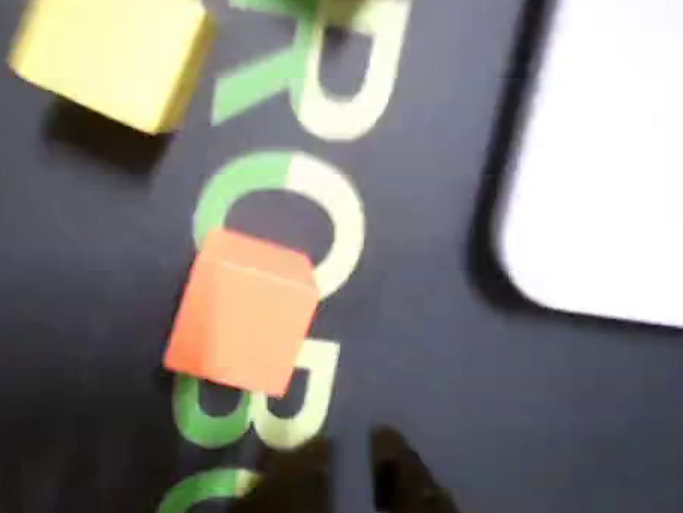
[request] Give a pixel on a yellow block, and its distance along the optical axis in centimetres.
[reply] (110,35), 8.1 cm
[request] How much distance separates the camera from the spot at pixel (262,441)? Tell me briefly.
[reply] 13.8 cm, roughly.
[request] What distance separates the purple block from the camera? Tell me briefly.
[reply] I can't spot any purple block.
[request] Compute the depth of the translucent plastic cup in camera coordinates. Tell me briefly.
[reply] I don't see the translucent plastic cup anywhere in the frame.
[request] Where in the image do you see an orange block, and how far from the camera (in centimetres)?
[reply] (239,315), 10.2 cm
